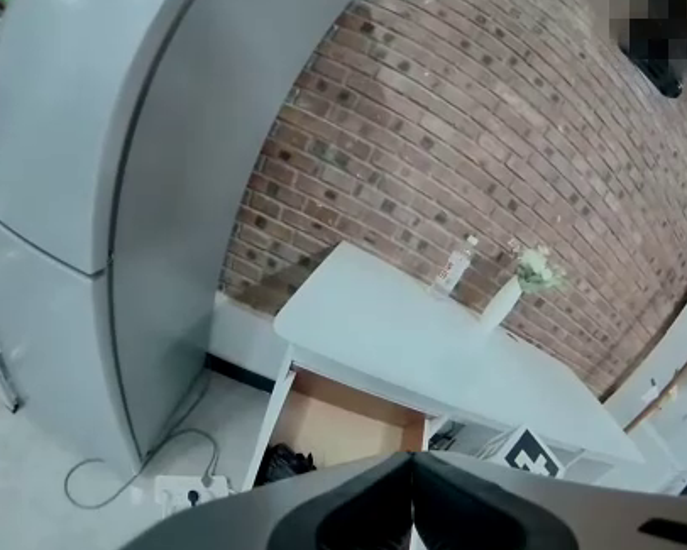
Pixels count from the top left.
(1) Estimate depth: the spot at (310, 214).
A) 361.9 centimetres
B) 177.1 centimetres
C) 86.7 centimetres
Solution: C)
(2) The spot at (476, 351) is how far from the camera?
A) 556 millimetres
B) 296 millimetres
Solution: A)
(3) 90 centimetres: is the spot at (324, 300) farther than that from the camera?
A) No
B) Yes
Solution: A)
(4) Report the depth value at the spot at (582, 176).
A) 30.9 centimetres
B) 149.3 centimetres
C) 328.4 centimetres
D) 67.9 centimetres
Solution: D)
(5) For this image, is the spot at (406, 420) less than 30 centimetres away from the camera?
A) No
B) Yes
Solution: A)
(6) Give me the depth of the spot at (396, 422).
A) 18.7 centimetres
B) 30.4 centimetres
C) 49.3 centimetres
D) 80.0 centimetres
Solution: C)
